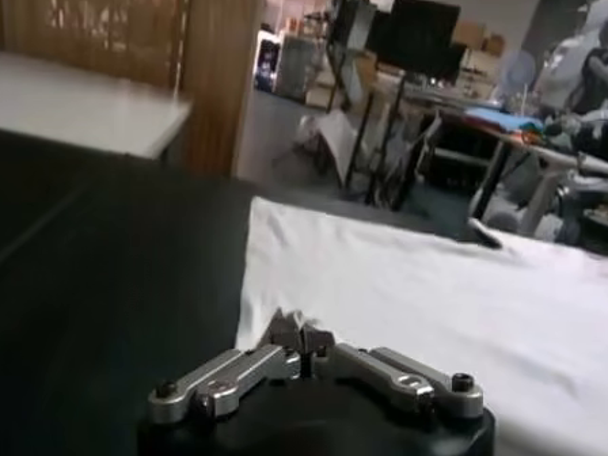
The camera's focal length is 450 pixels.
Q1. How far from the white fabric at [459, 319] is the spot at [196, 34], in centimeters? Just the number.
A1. 103.1

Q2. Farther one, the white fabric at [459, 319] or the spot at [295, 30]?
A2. spot at [295, 30]

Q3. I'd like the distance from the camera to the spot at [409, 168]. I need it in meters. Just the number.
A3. 2.377

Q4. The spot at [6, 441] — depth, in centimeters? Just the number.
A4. 22.6

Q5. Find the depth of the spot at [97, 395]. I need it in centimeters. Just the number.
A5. 26.7

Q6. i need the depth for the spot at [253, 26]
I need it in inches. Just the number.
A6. 37.8

